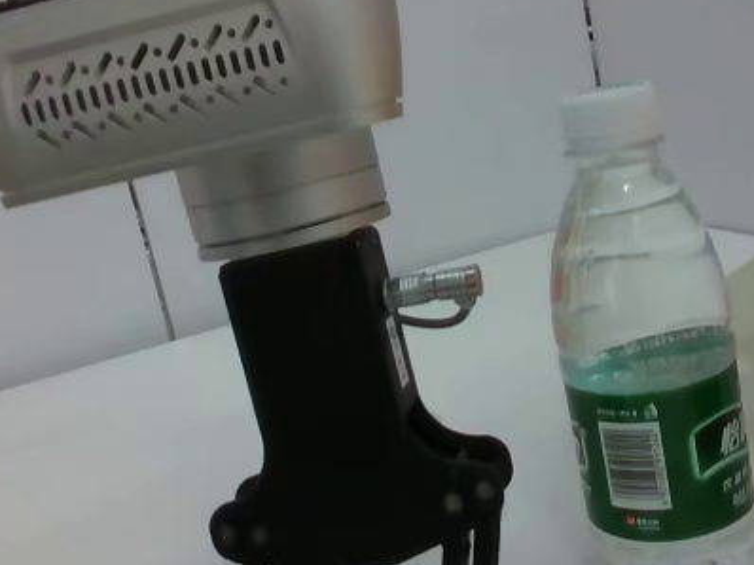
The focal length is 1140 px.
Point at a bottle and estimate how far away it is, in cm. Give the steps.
Location: (643, 334)
Opposite edges: (561, 361), (731, 335)
Size in pixels = sqrt((731 - 561)**2 + (361 - 335)**2) = 172 px
Actual size ~ 5.7 cm
Distance from the camera = focal length * actual size / size in pixels = 1140 * 5.7 / 172 = 37.8 cm
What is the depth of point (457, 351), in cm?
72.2
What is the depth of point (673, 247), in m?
0.37
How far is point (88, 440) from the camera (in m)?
0.69
